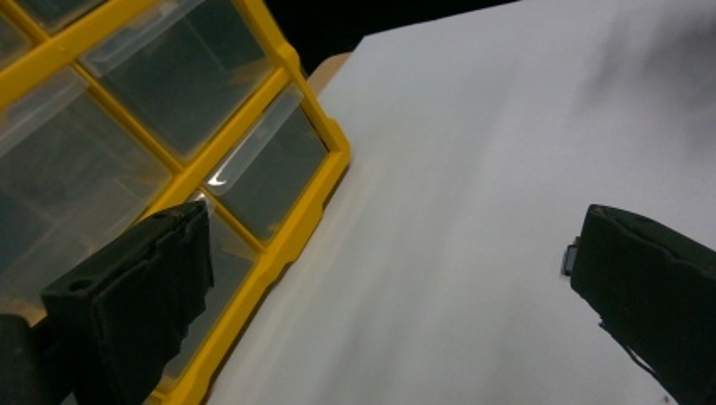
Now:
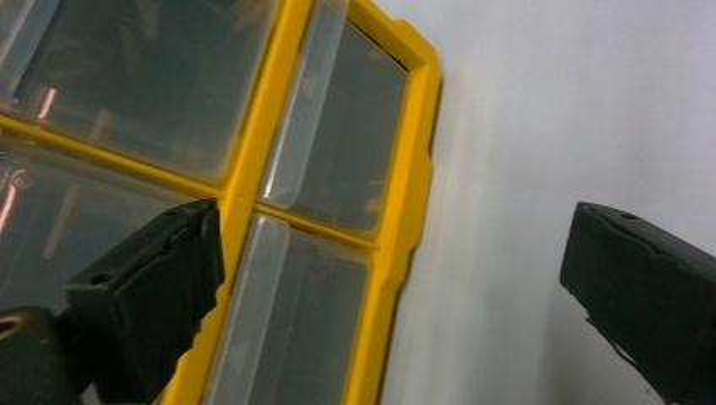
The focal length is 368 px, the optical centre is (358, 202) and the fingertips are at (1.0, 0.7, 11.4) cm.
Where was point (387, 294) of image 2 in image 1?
[260, 285]
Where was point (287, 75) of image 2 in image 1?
[251, 121]
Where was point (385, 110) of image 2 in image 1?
[304, 169]
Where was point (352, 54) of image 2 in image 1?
[295, 127]
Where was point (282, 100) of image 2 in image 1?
[242, 134]
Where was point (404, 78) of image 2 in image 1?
[324, 155]
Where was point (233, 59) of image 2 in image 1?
[221, 100]
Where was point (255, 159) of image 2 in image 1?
[212, 159]
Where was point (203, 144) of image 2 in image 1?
[181, 135]
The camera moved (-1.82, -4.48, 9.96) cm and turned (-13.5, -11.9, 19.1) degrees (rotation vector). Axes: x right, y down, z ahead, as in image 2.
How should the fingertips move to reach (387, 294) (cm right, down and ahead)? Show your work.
Same point in image 1: (260, 285)
Lens distortion: small
Without the rotation = (260, 285) rotated by (13.5, 11.9, -19.1) degrees = (356, 211)
Shift in y = 211 - 294 = -83 px
Pixels from centre = 211 - 202 = 9 px
Depth = (focal length * move down - pixels from centre * move ahead) / shift = (368 * (-4.48) - 9 * 9.96) / (-83) = (-1648.64 - 89.64) / (-83) = -1738.28 / (-83) = 20.9 cm
Right of the camera = (x - centre x) * depth / focal length = (387 - 358) * 20.9 / 368 = 1.6 cm
Down from the camera = (y - centre y) * depth / focal length = (294 - 202) * 20.9 / 368 = 5.2 cm
From the fingertips = (right, down, depth) - fingertips = (1.6, 5.2, 20.9) - (1.0, 0.7, 11.4) = (0.6, 4.5, 9.5) cm
Between the fingers? no
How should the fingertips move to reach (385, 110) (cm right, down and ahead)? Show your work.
Same point in image 1: (304, 169)
Lens distortion: small
Without the rotation = (304, 169) rotated by (13.5, 11.9, -19.1) degrees = (356, 88)
Shift in x = 356 - 385 = -29 px
Pixels from centre = 356 - 358 = -2 px
Depth = (focal length * move right - pixels from centre * move ahead) / shift = (368 * (-1.82) - (-2) * 9.96) / (-29) = (-669.76 - (-19.92)) / (-29) = -649.84 / (-29) = 22.4 cm
Right of the camera = (x - centre x) * depth / focal length = (385 - 358) * 22.4 / 368 = 1.6 cm
Down from the camera = (y - centre y) * depth / focal length = (110 - 202) * 22.4 / 368 = -5.6 cm
From the fingertips = (right, down, depth) - fingertips = (1.6, -5.6, 22.4) - (1.0, 0.7, 11.4) = (0.6, -6.3, 11.0) cm
Between the fingers? no
